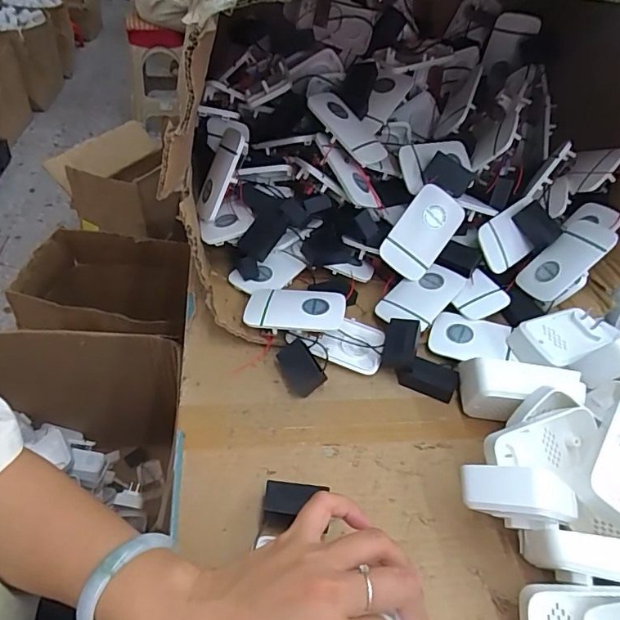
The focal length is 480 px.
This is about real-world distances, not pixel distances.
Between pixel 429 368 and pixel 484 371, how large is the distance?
5.7 centimetres

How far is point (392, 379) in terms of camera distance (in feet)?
1.529

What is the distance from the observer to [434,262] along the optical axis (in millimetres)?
533

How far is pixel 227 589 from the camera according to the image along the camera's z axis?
9.70 inches

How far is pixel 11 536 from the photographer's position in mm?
279

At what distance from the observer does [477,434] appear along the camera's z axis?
43.2 cm

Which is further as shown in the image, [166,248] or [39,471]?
[166,248]

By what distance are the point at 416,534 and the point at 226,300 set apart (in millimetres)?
275

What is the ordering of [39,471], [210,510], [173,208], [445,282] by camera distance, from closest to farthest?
[39,471] → [210,510] → [445,282] → [173,208]

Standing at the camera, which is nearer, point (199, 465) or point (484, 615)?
point (484, 615)

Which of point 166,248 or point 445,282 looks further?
point 166,248

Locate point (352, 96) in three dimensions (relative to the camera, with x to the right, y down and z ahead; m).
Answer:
(0.047, -0.237, 0.531)

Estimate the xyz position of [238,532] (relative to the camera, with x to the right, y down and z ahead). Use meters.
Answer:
(-0.052, 0.163, 0.345)

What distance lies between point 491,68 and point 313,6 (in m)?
0.306

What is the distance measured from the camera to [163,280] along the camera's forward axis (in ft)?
4.247

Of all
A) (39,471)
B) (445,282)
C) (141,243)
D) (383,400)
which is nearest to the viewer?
(39,471)

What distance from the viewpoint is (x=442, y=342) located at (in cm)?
49.1

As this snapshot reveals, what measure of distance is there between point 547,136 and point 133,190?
112.7 centimetres

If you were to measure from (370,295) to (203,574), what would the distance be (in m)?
0.339

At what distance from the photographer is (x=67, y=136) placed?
243.6 centimetres

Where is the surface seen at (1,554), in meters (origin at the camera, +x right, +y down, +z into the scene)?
(-0.183, 0.145, 0.276)

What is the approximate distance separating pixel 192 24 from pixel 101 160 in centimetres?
158.3

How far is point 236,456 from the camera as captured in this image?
1.272ft
